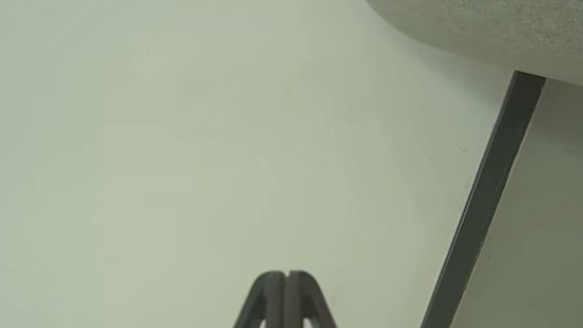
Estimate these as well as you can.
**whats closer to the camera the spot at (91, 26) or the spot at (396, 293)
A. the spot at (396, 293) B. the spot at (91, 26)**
B.

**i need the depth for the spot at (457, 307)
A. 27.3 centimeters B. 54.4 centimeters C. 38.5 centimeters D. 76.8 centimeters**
D.

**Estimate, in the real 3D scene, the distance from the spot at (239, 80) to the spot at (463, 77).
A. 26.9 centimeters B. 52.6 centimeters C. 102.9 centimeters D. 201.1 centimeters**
A.

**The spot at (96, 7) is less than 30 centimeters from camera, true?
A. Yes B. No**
B.

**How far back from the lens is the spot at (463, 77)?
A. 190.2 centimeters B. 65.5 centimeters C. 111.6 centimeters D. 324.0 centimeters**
B.

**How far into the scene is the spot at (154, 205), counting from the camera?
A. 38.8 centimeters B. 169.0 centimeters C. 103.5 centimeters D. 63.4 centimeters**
D.

